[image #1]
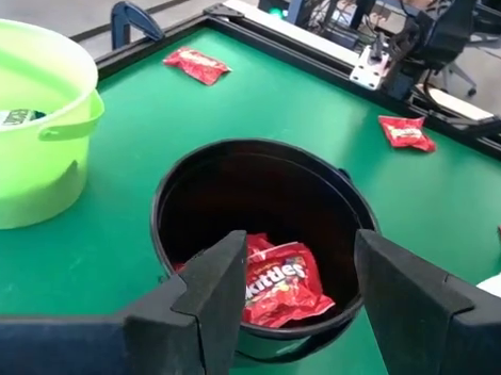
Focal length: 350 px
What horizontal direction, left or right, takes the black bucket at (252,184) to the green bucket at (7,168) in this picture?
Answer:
left
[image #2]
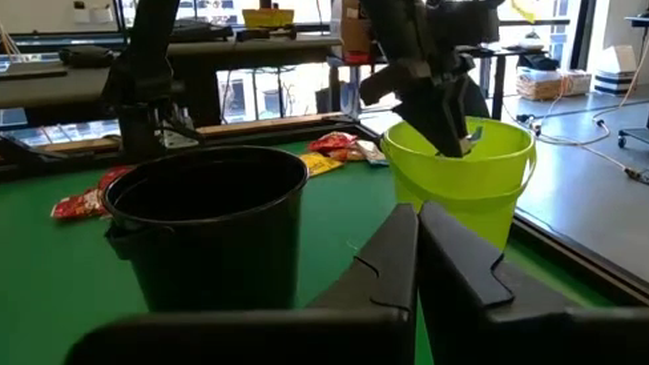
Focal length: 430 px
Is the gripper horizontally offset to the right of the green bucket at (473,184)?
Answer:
no
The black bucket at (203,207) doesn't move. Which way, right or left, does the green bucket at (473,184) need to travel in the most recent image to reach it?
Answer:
left
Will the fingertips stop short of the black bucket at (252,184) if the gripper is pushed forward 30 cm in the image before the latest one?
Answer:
no
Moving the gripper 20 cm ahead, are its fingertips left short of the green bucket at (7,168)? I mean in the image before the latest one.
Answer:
no
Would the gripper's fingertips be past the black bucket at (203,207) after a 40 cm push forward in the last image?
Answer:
yes
